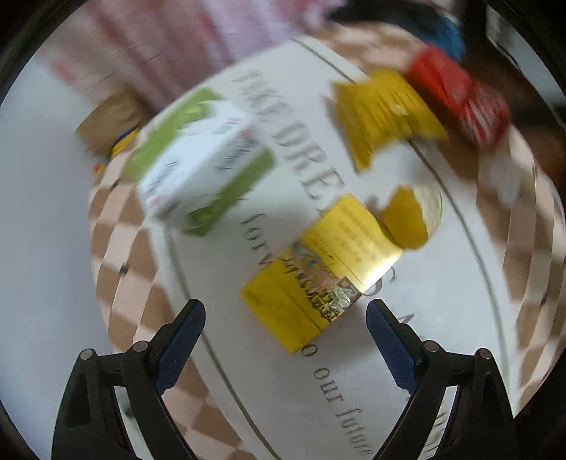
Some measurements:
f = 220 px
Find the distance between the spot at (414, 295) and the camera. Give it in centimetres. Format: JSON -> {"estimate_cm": 11.3}
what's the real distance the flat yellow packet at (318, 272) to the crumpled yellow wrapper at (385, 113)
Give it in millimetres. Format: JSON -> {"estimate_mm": 104}
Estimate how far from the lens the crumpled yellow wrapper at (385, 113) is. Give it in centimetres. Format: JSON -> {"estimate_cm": 10.4}
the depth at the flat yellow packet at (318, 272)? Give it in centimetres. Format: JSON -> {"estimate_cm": 11.8}
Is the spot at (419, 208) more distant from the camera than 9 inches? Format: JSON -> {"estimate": false}
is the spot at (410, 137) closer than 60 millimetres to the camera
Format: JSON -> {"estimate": false}
